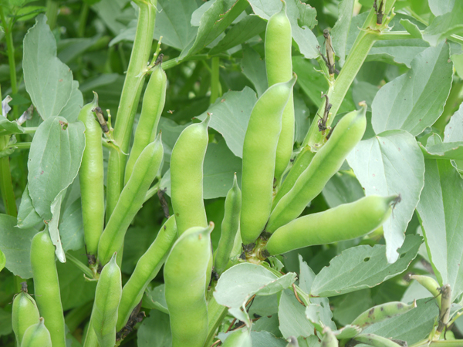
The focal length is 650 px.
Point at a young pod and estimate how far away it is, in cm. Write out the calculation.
Pixel: (261, 160)
Opposite edges: (246, 243), (275, 84)
Span in pixels = sqrt((275 - 246)**2 + (243 - 84)**2) = 162 px
Actual span ~ 9.8 cm
Distance = focal length * actual span / span in pixels = 650 * 9.8 / 162 = 39.3 cm
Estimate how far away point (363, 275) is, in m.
0.411
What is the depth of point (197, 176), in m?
0.400
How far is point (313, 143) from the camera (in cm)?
42.5
